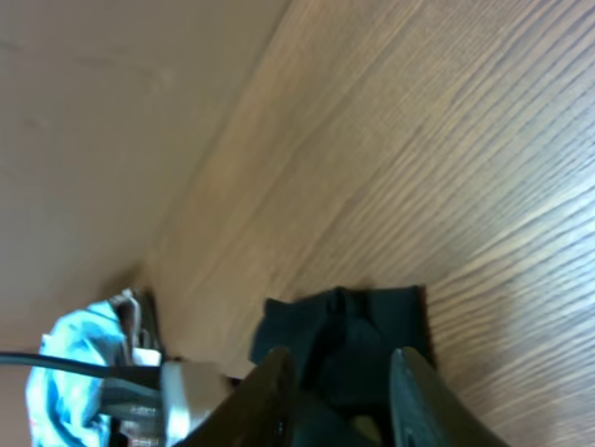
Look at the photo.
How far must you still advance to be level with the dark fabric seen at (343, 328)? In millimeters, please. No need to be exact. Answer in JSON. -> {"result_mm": 241}
